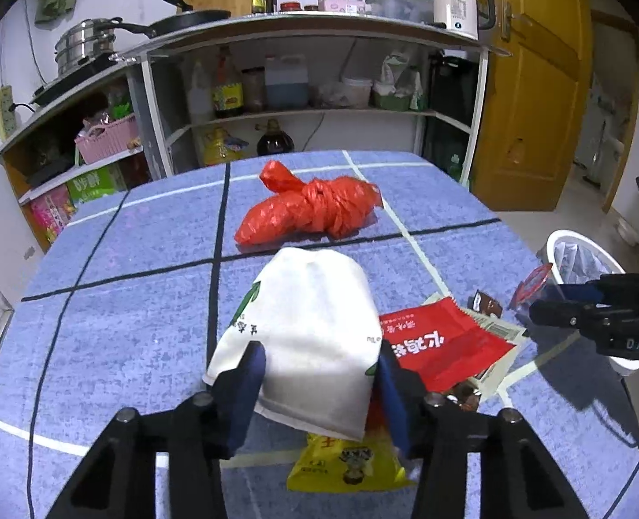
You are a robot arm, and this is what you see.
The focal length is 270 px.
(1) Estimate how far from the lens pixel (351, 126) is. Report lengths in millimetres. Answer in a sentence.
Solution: The distance from the camera to pixel (351, 126) is 1123 mm.
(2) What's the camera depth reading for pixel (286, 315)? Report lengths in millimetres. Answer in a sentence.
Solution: The camera is separated from pixel (286, 315) by 121 mm.
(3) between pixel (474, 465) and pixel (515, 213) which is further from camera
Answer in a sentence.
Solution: Of pixel (474, 465) and pixel (515, 213), the more remote from the camera is pixel (515, 213).
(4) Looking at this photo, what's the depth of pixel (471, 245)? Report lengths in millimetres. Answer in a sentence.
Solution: Pixel (471, 245) has a depth from the camera of 227 mm.
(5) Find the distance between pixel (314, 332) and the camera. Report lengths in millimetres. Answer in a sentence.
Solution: From the viewpoint of this photo, pixel (314, 332) is 113 mm away.
